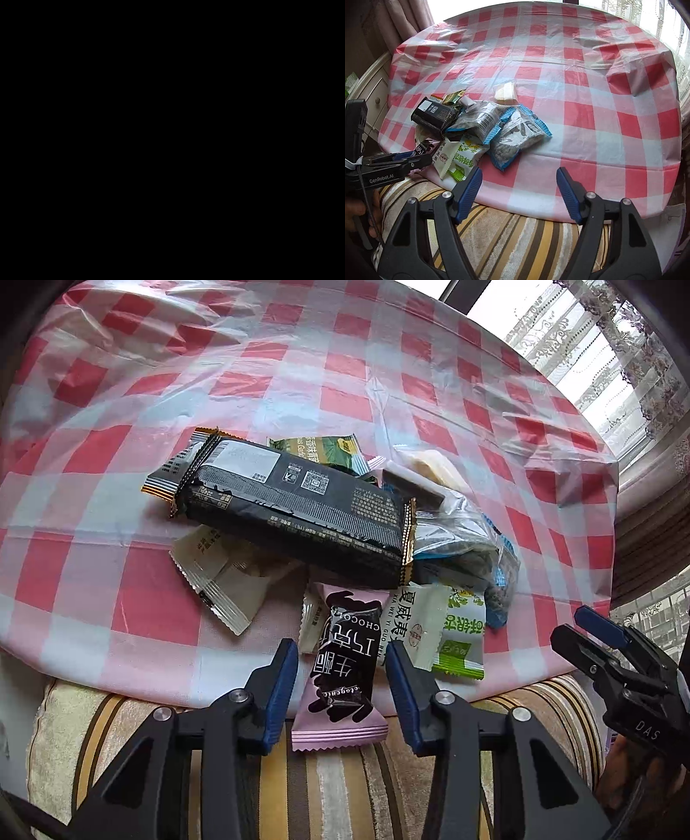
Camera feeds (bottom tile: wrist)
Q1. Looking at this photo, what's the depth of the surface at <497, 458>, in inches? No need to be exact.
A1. 12 inches.

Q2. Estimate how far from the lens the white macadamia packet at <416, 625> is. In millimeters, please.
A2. 140 millimeters.

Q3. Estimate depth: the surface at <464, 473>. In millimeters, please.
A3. 255 millimeters.

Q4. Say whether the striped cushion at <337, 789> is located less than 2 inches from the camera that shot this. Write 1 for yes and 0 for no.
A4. 0

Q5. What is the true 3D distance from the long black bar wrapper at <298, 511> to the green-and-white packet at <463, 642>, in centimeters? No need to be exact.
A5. 12 centimeters.

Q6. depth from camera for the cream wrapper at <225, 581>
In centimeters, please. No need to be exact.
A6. 13 centimeters.

